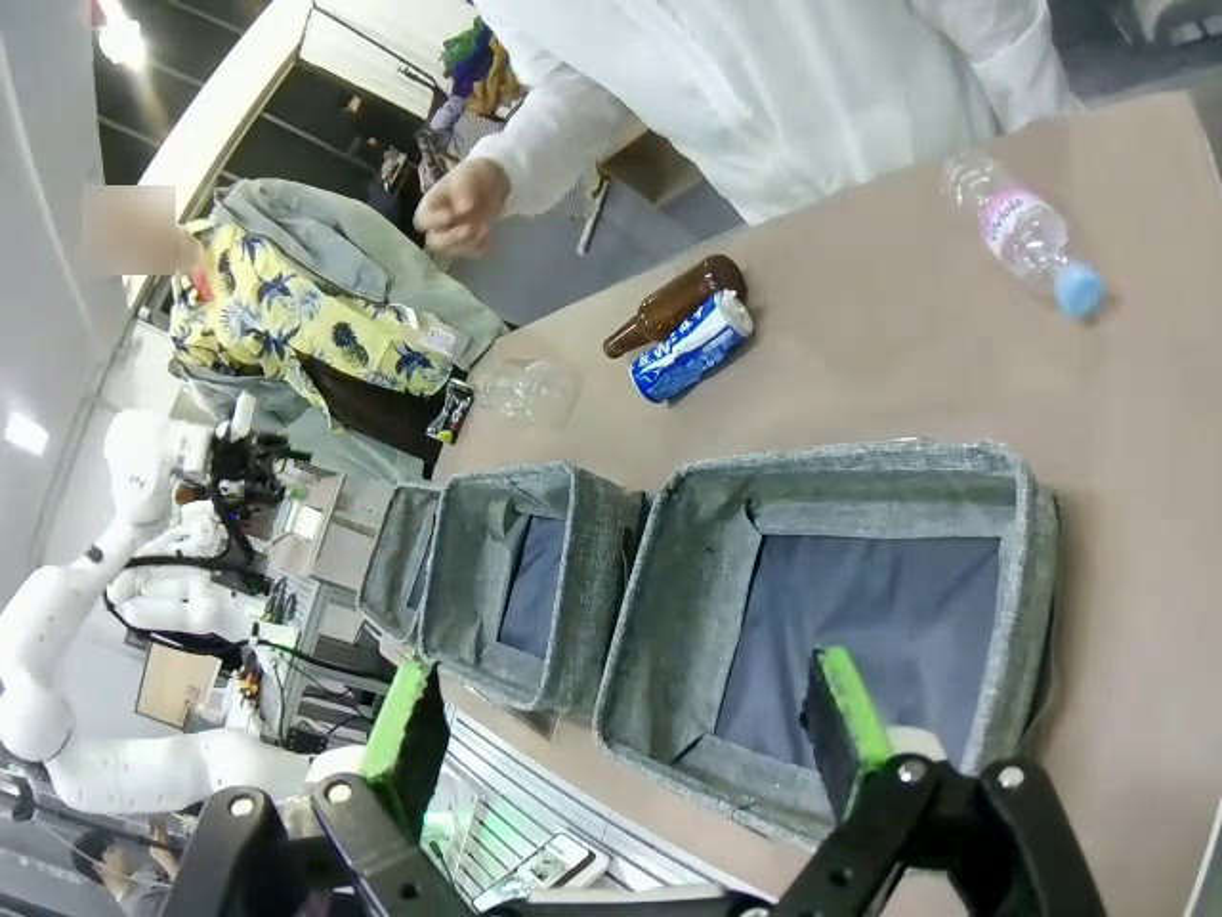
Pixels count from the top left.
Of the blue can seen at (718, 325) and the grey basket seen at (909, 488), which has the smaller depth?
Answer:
The grey basket.
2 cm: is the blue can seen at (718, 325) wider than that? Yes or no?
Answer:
Yes.
